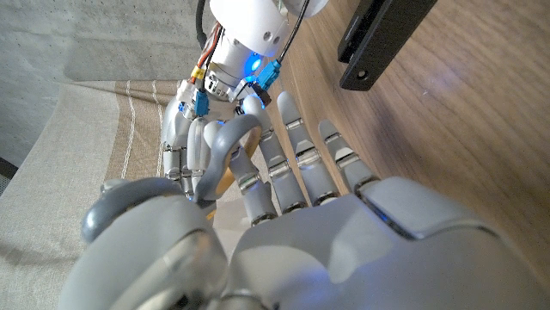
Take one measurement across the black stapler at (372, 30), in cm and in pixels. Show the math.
Physical size ≈ 5.6 cm
Edge pixels: (353, 16), (399, 51)
Size in pixels = √((399 − 353)² + (51 − 16)²) = 58 px
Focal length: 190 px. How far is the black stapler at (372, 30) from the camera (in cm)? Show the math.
Depth = focal length × physical size ÷ size in pixels = 190 × 5.6 ÷ 58 = 18.3 cm
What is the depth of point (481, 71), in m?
0.12
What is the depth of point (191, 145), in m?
0.23
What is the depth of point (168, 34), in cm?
74.2
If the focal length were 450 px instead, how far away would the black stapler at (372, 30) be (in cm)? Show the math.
Depth = focal length × physical size ÷ size in pixels = 450 × 5.6 ÷ 58 = 43.4 cm
